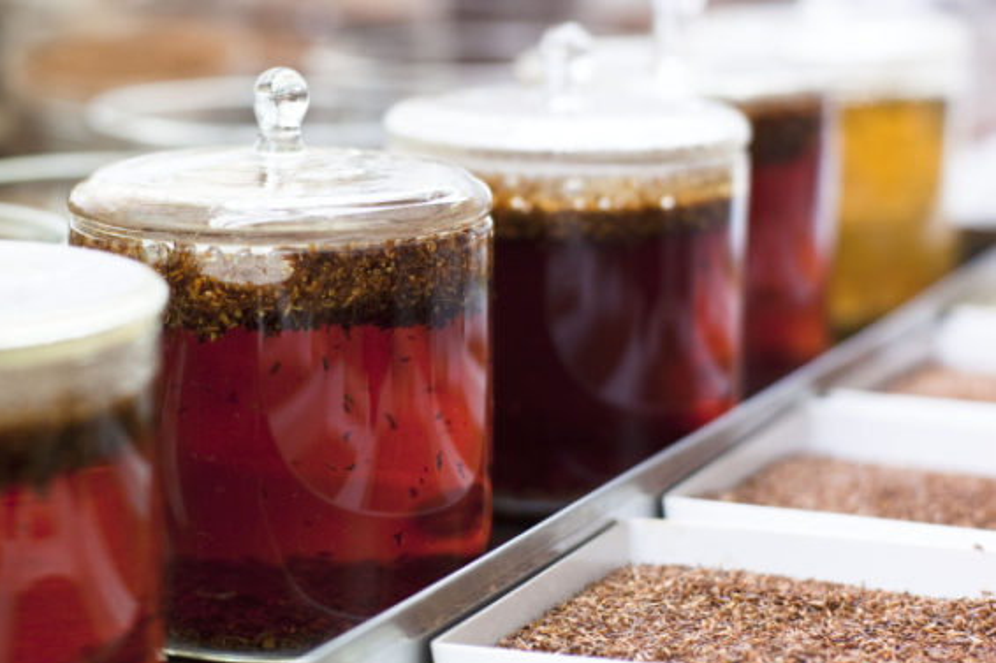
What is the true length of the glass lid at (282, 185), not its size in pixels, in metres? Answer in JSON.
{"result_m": 0.143}
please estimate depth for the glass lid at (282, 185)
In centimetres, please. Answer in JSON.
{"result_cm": 90.8}
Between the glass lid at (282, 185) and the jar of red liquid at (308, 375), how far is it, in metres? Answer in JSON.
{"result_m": 0.069}
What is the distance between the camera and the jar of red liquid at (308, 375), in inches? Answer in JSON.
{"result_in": 35.0}
